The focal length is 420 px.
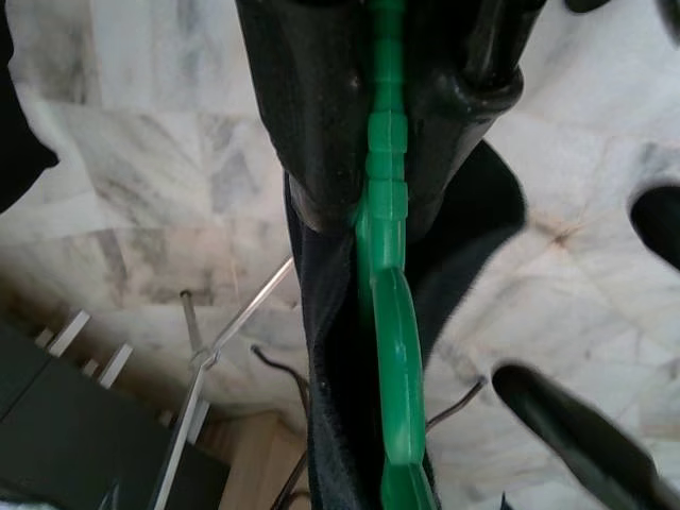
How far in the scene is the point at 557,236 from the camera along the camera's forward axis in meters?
0.967

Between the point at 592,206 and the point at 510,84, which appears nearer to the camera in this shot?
the point at 510,84

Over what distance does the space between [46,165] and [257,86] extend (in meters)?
1.080

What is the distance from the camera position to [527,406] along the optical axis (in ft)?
0.495

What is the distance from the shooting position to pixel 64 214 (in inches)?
43.57

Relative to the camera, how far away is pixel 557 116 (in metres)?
0.780

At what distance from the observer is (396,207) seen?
0.213 feet

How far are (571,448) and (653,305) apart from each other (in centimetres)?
117.5

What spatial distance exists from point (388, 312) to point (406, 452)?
0.020 metres

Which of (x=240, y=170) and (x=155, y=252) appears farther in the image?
(x=155, y=252)

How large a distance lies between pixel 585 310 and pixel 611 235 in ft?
0.844

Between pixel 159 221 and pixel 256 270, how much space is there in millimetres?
272

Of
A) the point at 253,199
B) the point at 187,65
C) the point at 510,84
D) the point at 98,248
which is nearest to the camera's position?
the point at 510,84

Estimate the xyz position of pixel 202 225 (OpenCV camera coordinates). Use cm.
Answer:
(-33.4, -9.2, 105.6)

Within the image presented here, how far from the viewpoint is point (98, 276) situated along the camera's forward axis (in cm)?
124.9

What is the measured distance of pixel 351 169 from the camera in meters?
0.067

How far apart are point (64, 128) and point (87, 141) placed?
0.053m

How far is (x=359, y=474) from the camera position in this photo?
70 mm

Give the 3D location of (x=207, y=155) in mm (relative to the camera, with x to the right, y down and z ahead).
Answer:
(-283, -237, 932)

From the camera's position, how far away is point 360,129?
0.062m

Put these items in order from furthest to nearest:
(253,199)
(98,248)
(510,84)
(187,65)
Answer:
1. (98,248)
2. (253,199)
3. (187,65)
4. (510,84)

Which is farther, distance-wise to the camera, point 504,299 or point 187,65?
point 504,299

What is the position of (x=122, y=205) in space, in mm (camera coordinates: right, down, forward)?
(-533, -143, 1055)
